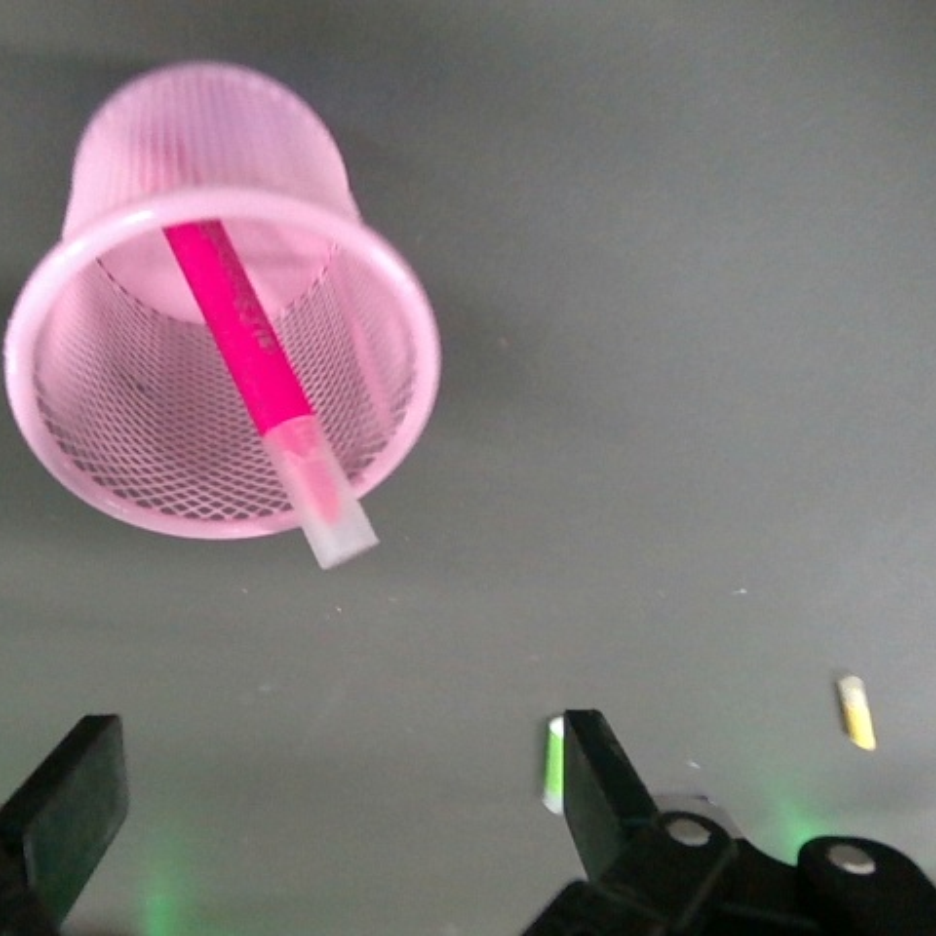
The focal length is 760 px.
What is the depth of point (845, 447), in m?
0.37
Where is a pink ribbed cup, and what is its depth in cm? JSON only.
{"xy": [125, 404], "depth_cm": 19.5}
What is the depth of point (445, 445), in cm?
31.1
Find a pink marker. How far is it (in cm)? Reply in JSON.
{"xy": [316, 486], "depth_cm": 17.4}
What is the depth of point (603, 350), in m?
0.29
